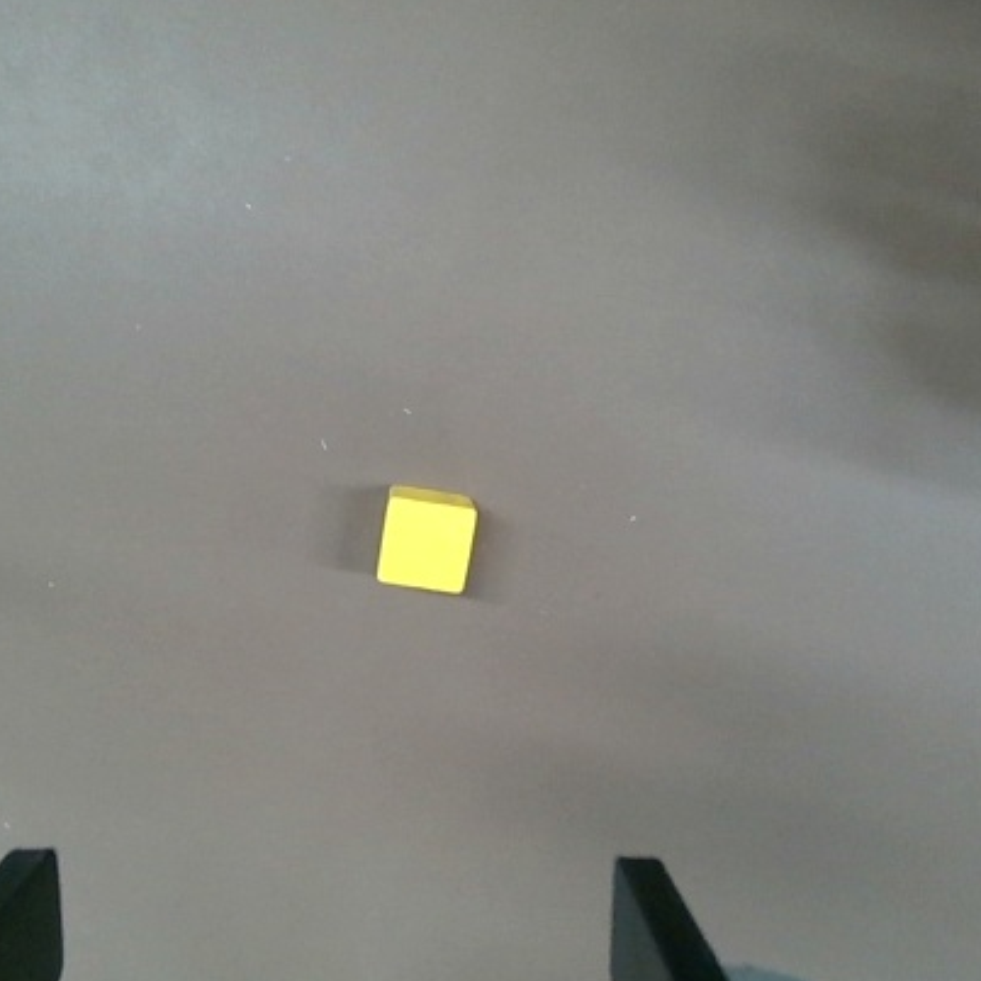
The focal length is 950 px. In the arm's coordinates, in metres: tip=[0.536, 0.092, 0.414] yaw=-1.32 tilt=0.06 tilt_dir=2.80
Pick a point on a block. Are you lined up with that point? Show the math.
Block: pixel (427, 541)
Where the gripper would land: (404, 536)
Offset right in the image ≈ 0.013 m
Offset up in the image ≈ -0.003 m
Image right, in the arm's axes = (cos(yaw), sin(yaw)) = (cos(-1.32), sin(-1.32)) = (0.248, -0.969)
Image up, in the arm's axes = (-sin(yaw), cos(yaw)) = (0.969, 0.248)
Move = offset right × image right + offset up × image up = 0.013 × (0.248, -0.969) + (-0.003) × (0.969, 0.248) = (0.000, -0.013) m
Goal = tip + move = (0.536, 0.092) + (0.000, -0.013) = (0.536, 0.079) m
Length of the move = √(0.000² + (-0.013)²) = 0.013 m
Lined up (within 0.02 m)? 0.013 < 0.02, so yes
